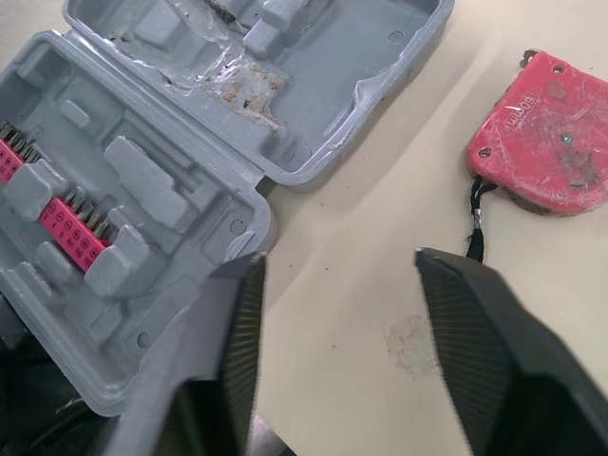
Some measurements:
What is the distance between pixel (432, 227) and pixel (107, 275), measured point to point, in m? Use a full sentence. The distance separating pixel (432, 227) and pixel (107, 275) is roughly 0.152 metres.
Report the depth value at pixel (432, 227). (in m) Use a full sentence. The depth of pixel (432, 227) is 0.165 metres.
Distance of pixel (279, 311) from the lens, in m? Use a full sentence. By my estimate, pixel (279, 311) is 0.172 metres from the camera.
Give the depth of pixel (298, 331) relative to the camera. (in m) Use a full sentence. The photo places pixel (298, 331) at a depth of 0.168 metres.
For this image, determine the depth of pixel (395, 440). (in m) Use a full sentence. In this image, the depth of pixel (395, 440) is roughly 0.151 metres.
